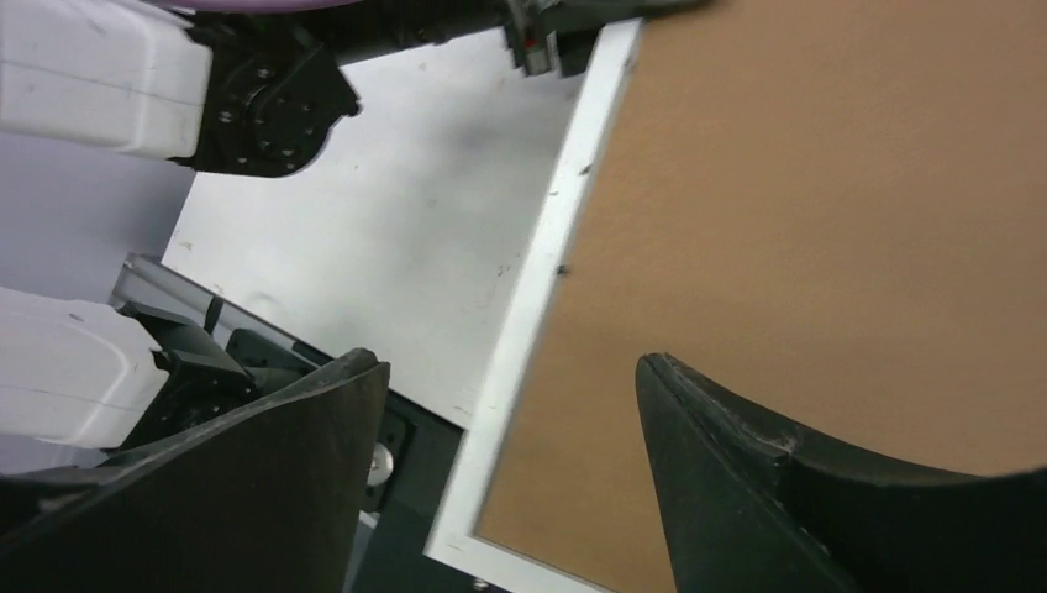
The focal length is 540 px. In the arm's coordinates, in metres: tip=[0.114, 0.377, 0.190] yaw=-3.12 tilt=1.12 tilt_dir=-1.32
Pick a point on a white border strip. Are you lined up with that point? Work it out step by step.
White border strip: pixel (467, 552)
Going straight down, the gripper lands at: (601, 375)
Offset right in the image: about -0.060 m
Offset up in the image: about -0.076 m
Image right, in the arm's axes = (cos(yaw), sin(yaw)) = (cos(-3.12), sin(-3.12)) = (-1.000, -0.022)
Image up, in the arm's axes = (-sin(yaw), cos(yaw)) = (0.022, -1.000)
Move = offset right * image right + offset up * image up = -0.060 * (-1.000, -0.022) + (-0.076) * (0.022, -1.000) = (0.058, 0.077) m
Goal = tip + move = (0.114, 0.377) + (0.058, 0.077) = (0.172, 0.454) m
Length of the move = sqrt(0.058^2 + 0.077^2) = 0.096 m
Lined up (within 0.02 m)? 0.096 >= 0.02, so no
